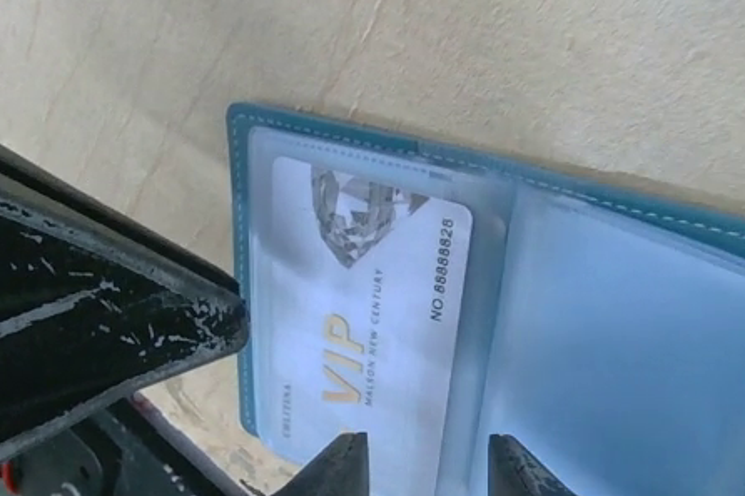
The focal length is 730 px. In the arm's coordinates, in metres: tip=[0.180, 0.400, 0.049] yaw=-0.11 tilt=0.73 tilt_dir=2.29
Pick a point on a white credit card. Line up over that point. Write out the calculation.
White credit card: pixel (359, 242)
Going straight down, the gripper lands at: (491, 405)
Gap right in the image ≈ -0.034 m
Gap up in the image ≈ 0.035 m
Image right, in the arm's axes = (cos(yaw), sin(yaw)) = (cos(-0.11), sin(-0.11)) = (0.994, -0.110)
Image up, in the arm's axes = (-sin(yaw), cos(yaw)) = (0.110, 0.994)
Move = gap right × image right + gap up × image up = -0.034 × (0.994, -0.110) + 0.035 × (0.110, 0.994) = (-0.030, 0.039) m
Goal = tip + move = (0.180, 0.400) + (-0.030, 0.039) = (0.150, 0.439) m
Length of the move = √((-0.030)² + 0.039²) = 0.049 m
Lined up before moving (within 0.02 m)? 0.049 ≥ 0.02, so no
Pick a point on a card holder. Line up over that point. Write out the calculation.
Card holder: pixel (491, 296)
Going straight down, the gripper lands at: (491, 405)
Gap right in the image ≈ 0.000 m
Gap up in the image ≈ 0.026 m
Image right, in the arm's axes = (cos(yaw), sin(yaw)) = (cos(-0.11), sin(-0.11)) = (0.994, -0.110)
Image up, in the arm's axes = (-sin(yaw), cos(yaw)) = (0.110, 0.994)
Move = gap right × image right + gap up × image up = 0.000 × (0.994, -0.110) + 0.026 × (0.110, 0.994) = (0.003, 0.026) m
Goal = tip + move = (0.180, 0.400) + (0.003, 0.026) = (0.183, 0.426) m
Length of the move = √(0.003² + 0.026²) = 0.026 m
Lined up before moving (within 0.02 m)? 0.026 ≥ 0.02, so no
